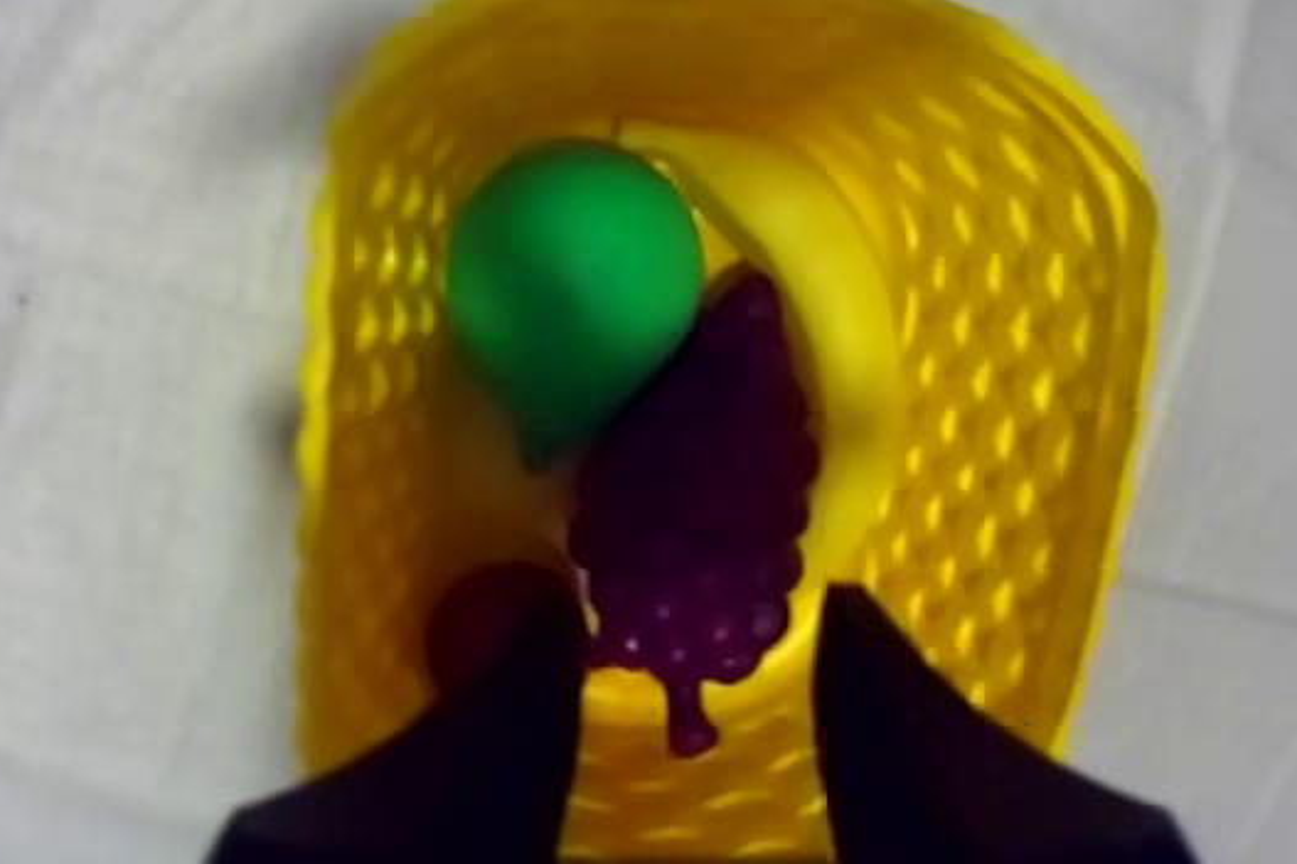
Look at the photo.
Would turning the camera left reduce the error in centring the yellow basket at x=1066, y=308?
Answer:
no
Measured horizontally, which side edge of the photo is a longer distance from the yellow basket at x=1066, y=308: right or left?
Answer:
left
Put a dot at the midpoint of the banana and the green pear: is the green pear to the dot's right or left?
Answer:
left
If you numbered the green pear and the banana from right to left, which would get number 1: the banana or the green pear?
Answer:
the banana
